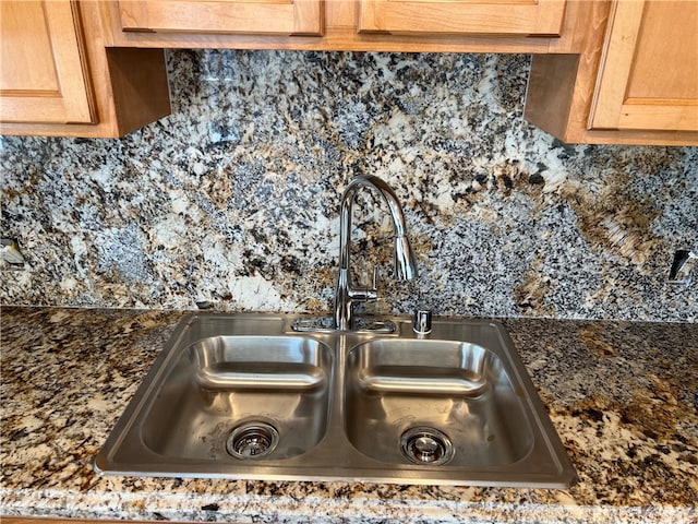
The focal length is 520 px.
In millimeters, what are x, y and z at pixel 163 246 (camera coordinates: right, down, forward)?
(-473, -40, 1334)

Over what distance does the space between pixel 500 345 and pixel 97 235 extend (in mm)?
1041

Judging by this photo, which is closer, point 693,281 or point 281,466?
point 281,466

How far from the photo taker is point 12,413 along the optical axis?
39.9 inches

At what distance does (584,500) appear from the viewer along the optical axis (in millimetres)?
826

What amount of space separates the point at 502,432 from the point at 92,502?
80 cm

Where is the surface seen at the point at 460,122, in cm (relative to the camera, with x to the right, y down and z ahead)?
(26, -32, 121)

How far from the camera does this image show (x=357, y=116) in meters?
1.21

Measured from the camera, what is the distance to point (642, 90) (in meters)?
0.87

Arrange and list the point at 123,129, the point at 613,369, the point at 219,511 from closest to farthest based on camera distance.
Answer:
the point at 219,511 → the point at 123,129 → the point at 613,369

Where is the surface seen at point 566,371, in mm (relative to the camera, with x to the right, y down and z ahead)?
(482, 243, 1161)

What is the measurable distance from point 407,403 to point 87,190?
0.94 metres

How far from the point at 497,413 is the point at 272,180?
0.76 metres

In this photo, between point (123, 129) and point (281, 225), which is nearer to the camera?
point (123, 129)

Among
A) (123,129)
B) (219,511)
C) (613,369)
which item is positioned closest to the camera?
(219,511)

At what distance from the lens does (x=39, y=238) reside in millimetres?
1343

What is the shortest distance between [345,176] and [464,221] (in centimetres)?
31

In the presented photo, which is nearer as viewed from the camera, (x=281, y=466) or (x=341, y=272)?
(x=281, y=466)

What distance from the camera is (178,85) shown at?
1.20 m

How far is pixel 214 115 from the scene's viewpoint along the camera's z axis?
1221 millimetres

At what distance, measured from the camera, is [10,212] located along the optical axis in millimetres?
1321

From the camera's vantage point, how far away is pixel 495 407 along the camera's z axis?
121 centimetres

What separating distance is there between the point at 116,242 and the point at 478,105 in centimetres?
95
